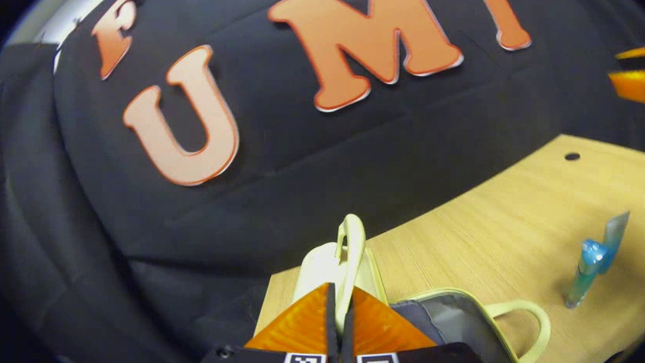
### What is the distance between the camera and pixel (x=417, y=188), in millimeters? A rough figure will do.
646 millimeters

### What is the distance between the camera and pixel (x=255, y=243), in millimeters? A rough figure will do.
692 millimeters

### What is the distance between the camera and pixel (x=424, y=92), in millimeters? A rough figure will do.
530 millimeters

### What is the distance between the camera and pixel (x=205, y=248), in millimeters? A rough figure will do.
687 millimeters

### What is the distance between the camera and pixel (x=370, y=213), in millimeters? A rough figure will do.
671 millimeters

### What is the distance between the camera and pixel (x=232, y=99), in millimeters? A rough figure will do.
520 millimeters

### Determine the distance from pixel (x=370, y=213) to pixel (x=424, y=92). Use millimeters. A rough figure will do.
390 millimeters

